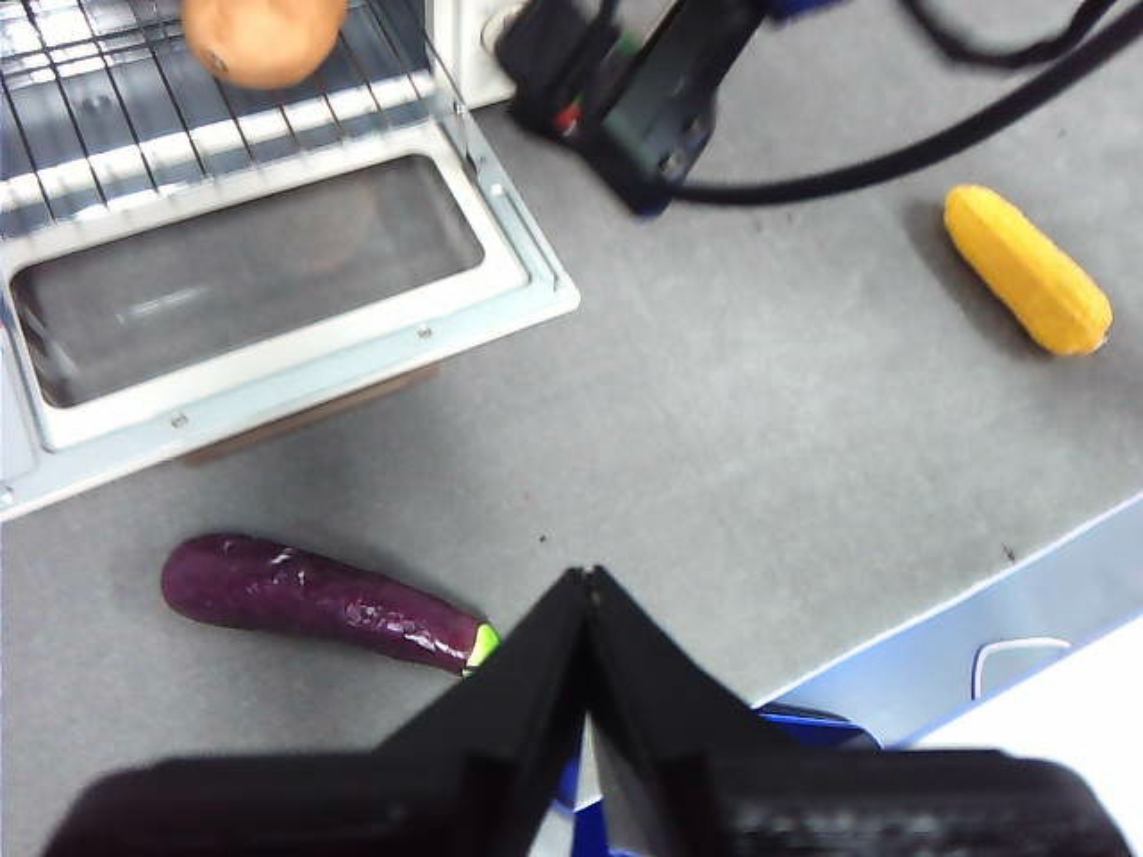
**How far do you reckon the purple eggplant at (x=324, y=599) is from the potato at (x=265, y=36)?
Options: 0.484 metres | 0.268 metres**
0.268 metres

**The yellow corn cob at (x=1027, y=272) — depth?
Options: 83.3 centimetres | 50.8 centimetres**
50.8 centimetres

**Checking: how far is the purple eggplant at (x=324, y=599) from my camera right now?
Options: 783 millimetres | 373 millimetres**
373 millimetres

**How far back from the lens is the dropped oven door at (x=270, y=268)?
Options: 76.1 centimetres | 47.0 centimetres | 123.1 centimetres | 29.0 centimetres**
47.0 centimetres

